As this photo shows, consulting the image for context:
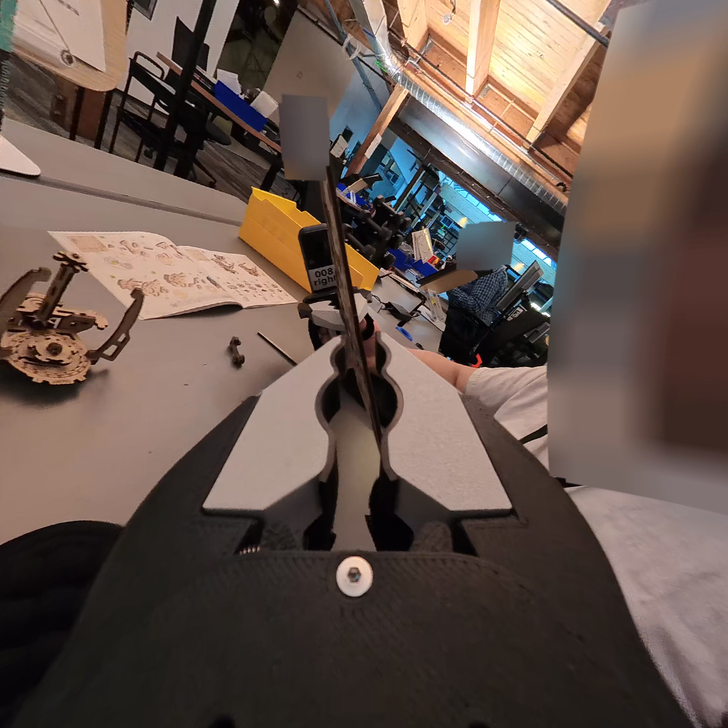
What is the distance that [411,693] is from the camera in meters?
0.039

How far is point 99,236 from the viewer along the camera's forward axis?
350 millimetres

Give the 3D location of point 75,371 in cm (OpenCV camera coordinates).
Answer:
(-20.2, 0.5, 21.4)

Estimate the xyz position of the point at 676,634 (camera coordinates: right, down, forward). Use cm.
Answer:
(19.3, 16.7, 18.8)

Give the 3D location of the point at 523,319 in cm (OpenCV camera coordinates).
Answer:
(116.8, -32.6, 223.7)

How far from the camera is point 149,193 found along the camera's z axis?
0.535 meters

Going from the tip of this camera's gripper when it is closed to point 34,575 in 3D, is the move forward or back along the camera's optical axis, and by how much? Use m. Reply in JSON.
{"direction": "back", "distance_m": 0.021}

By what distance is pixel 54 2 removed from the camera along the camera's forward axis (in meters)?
0.303

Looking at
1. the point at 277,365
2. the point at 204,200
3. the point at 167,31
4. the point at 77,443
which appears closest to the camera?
the point at 77,443

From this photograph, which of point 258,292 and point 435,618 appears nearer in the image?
point 435,618

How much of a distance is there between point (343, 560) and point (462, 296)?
2.105m

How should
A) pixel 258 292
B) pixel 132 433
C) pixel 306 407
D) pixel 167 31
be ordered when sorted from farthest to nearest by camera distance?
1. pixel 167 31
2. pixel 258 292
3. pixel 132 433
4. pixel 306 407

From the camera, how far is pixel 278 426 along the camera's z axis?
0.276ft

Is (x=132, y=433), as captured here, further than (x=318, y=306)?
No

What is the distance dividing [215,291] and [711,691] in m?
0.531

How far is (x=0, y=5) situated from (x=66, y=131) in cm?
301.5

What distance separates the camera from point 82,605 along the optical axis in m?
0.133

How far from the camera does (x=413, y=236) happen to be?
2.194 meters

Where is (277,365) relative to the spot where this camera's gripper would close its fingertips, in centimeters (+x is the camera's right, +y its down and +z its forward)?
(-11.0, 1.6, 23.6)

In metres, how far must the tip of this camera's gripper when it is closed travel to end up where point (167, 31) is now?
5.745

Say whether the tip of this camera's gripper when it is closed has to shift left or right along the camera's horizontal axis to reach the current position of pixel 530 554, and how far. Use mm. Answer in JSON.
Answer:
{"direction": "right", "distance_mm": 31}

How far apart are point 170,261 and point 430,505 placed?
0.446 m

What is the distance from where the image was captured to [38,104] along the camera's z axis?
87.92 inches

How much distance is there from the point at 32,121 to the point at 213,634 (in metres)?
3.318

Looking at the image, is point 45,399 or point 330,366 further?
point 45,399

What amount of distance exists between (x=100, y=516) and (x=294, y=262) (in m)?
0.555

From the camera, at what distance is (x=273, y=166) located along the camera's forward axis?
9.813 feet
